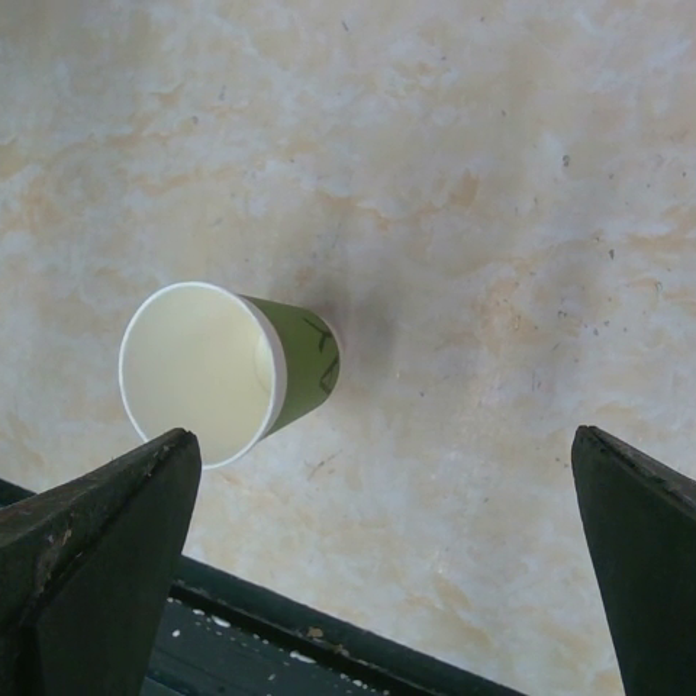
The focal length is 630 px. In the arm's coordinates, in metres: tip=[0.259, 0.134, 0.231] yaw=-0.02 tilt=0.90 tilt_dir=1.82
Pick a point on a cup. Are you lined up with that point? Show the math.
Cup: pixel (228, 355)
Spot straight below the gripper: (513, 384)
Error right in the picture: about -0.160 m
Error up in the picture: about 0.015 m
Picture right, in the arm's axes = (cos(yaw), sin(yaw)) = (cos(-0.02), sin(-0.02)) = (1.000, -0.020)
Picture up, in the arm's axes = (-sin(yaw), cos(yaw)) = (0.020, 1.000)
Move = error right * picture right + error up * picture up = -0.160 * (1.000, -0.020) + 0.015 * (0.020, 1.000) = (-0.160, 0.018) m
Goal = tip + move = (0.259, 0.134) + (-0.160, 0.018) = (0.099, 0.152) m
Length of the move = sqrt((-0.160)^2 + 0.018^2) = 0.161 m
Lined up (within 0.02 m)? 0.161 >= 0.02, so no
